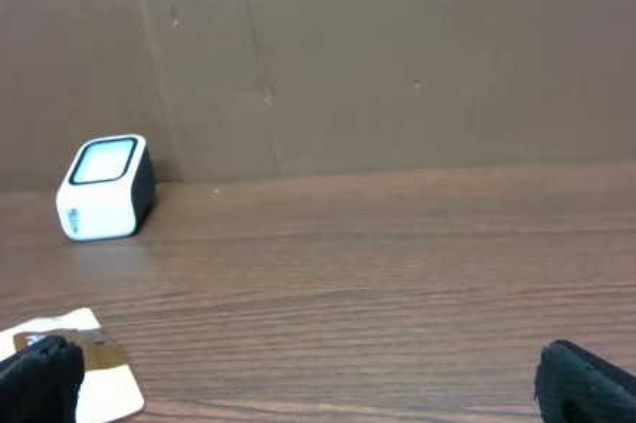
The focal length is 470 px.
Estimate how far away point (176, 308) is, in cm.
41.5
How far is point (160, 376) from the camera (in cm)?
34.4
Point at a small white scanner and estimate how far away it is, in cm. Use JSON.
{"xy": [107, 192], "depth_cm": 52.8}
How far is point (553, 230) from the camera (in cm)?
45.1
